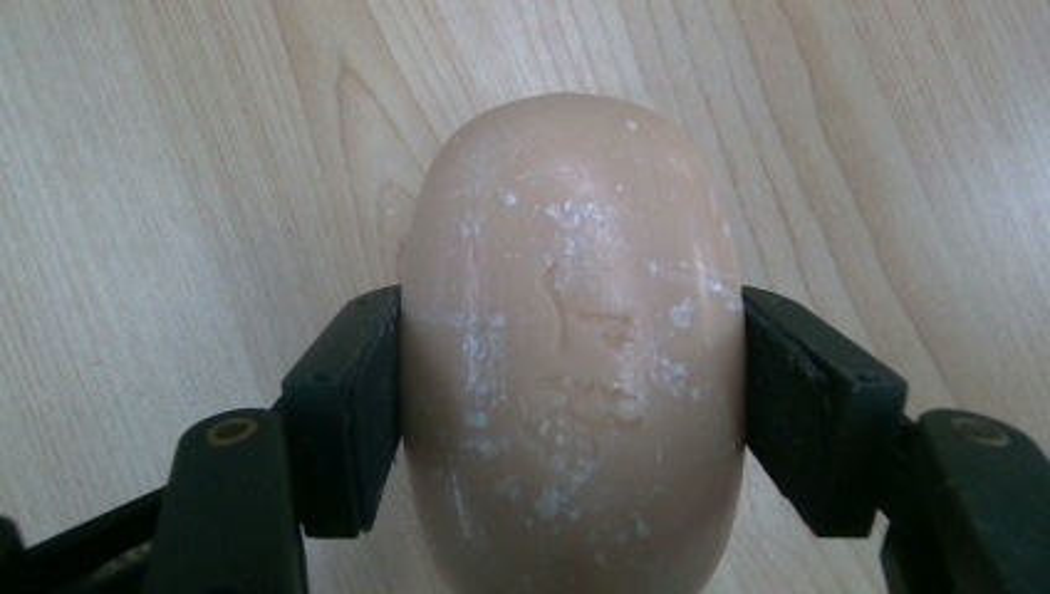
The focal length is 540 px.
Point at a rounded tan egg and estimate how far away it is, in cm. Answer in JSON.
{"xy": [573, 315], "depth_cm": 6.9}
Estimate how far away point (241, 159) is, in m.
0.131
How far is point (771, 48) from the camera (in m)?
0.141
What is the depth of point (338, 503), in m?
0.067
